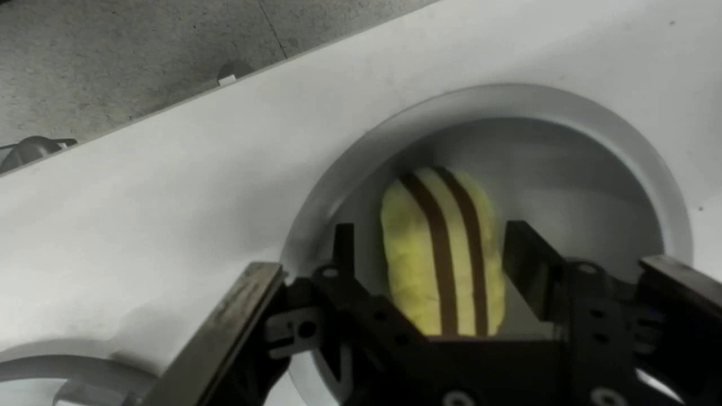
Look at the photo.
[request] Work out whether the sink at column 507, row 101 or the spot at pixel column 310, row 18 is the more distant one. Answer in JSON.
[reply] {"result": "spot at pixel column 310, row 18"}
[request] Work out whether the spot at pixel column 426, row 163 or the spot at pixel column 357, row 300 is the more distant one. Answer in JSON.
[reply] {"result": "spot at pixel column 426, row 163"}
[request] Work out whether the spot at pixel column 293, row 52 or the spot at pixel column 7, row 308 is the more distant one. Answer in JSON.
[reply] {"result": "spot at pixel column 293, row 52"}
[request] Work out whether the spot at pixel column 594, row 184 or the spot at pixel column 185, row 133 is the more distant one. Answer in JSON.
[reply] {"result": "spot at pixel column 594, row 184"}
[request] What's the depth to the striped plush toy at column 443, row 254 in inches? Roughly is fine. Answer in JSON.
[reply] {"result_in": 6}
